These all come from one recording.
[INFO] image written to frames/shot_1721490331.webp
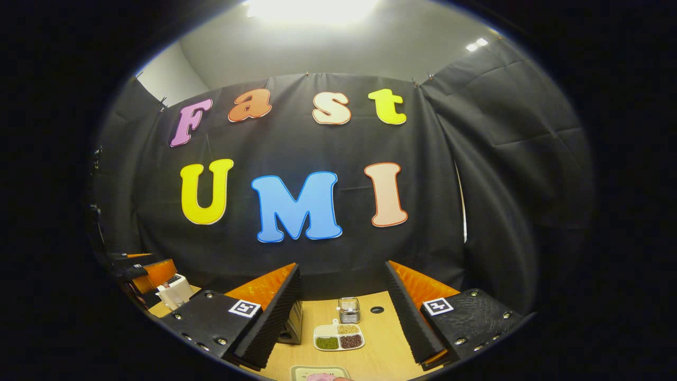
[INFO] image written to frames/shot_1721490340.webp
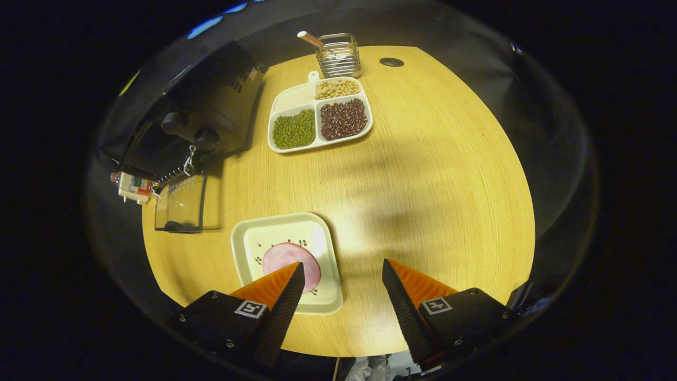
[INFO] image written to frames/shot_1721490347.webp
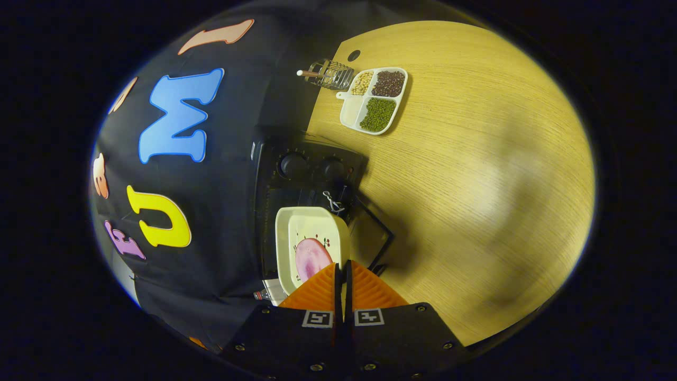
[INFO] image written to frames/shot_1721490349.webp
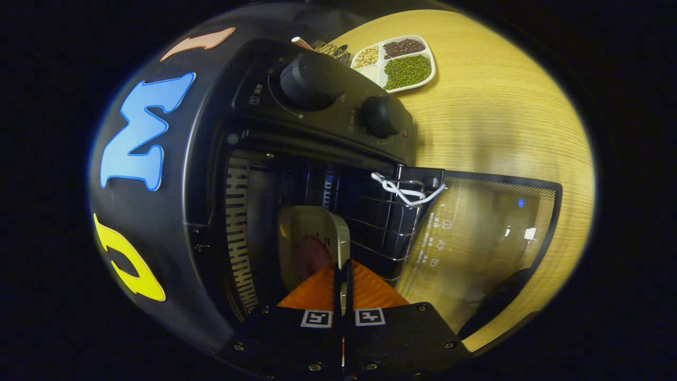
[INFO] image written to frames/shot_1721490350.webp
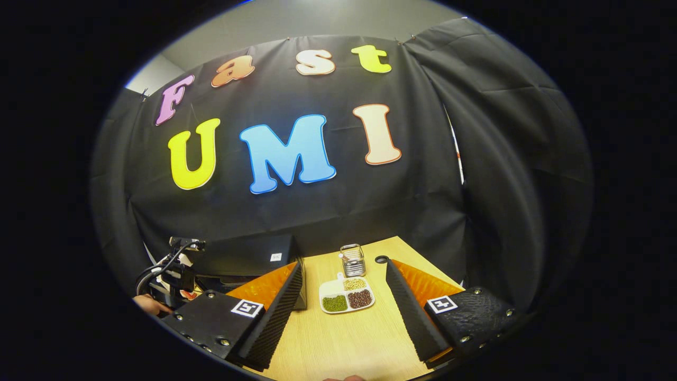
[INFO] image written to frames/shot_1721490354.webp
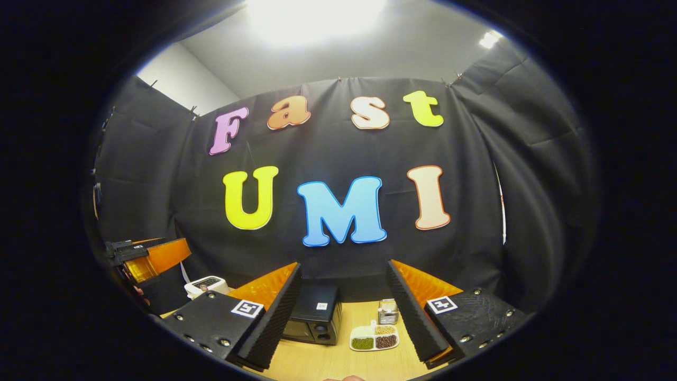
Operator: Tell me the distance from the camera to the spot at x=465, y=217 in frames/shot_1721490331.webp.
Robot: About 73.0 cm
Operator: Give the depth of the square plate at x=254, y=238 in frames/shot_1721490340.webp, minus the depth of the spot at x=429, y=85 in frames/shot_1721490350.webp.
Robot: -42.9 cm
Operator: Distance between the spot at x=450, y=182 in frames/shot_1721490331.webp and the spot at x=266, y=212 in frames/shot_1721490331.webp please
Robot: About 91.9 cm
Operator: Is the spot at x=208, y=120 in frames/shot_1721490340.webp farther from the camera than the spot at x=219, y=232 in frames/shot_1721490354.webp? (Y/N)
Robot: N
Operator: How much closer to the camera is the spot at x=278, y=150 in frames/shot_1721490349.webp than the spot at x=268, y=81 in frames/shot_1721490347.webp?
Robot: 31.6 cm
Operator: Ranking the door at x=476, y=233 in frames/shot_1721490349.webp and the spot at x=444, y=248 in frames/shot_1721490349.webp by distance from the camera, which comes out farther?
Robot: The spot at x=444, y=248 in frames/shot_1721490349.webp
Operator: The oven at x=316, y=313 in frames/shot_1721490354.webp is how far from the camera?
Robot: About 38.8 cm
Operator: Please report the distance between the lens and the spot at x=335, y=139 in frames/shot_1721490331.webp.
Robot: About 76.9 cm
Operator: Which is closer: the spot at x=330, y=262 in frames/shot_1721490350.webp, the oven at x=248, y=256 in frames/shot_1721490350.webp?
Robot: The oven at x=248, y=256 in frames/shot_1721490350.webp
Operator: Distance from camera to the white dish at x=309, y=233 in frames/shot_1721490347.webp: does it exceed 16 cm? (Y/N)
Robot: Y
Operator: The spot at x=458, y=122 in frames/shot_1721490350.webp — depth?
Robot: About 63.6 cm
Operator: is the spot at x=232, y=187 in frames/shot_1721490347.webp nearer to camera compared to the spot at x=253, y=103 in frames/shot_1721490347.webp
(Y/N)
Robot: N
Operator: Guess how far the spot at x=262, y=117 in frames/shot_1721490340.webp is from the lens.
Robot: About 31.0 cm
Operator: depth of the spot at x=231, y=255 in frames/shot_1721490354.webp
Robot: About 68.6 cm
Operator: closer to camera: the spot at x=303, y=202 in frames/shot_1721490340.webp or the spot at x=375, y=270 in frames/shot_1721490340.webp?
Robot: The spot at x=375, y=270 in frames/shot_1721490340.webp
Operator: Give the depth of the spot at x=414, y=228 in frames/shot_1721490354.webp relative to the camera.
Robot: About 68.5 cm
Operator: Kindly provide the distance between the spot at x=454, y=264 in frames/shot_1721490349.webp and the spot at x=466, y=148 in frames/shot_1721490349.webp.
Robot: About 13.8 cm
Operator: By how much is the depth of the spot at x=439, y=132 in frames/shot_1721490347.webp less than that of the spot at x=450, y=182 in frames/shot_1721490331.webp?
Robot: 56.9 cm
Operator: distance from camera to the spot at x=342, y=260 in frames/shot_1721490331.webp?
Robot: About 70.8 cm
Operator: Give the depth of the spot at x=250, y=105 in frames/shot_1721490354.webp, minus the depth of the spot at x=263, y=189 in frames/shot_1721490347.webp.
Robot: 63.8 cm
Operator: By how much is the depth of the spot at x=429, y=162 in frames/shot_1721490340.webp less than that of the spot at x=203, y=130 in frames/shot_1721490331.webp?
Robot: 42.4 cm
